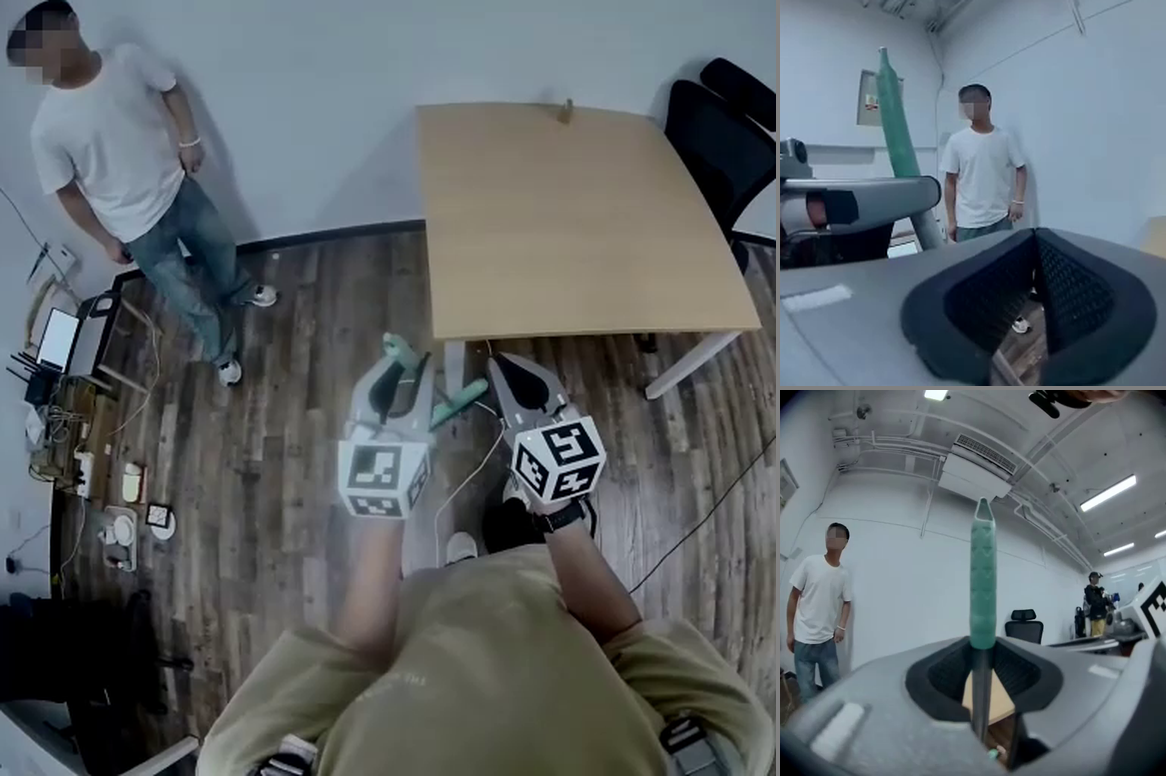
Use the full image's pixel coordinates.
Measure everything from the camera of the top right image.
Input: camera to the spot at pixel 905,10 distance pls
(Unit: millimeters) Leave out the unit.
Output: 1824
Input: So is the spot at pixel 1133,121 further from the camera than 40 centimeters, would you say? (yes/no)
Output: yes
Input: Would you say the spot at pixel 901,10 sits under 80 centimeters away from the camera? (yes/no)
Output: no
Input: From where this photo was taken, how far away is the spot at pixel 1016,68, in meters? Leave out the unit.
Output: 1.441
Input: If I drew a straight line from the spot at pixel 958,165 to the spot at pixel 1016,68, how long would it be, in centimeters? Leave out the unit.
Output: 91.6
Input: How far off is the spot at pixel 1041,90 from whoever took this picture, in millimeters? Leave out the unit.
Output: 1308
